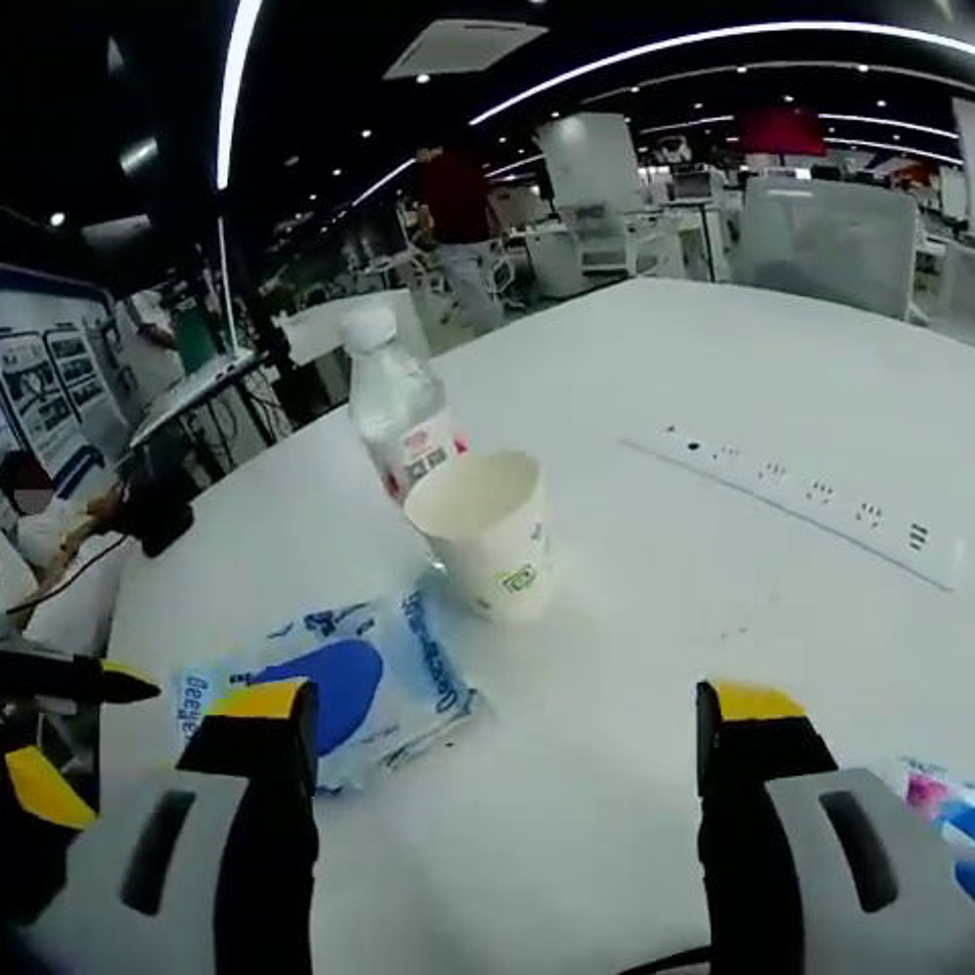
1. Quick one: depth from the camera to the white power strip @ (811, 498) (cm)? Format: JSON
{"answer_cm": 25.7}
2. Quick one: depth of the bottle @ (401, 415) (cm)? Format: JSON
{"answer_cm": 23.2}
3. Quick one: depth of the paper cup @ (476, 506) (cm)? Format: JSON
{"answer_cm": 22.5}
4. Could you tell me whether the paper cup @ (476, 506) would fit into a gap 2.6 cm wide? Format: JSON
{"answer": false}
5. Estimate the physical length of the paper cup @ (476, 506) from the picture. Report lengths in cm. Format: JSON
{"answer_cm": 9.4}
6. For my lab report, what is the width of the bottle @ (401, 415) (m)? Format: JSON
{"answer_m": 0.056}
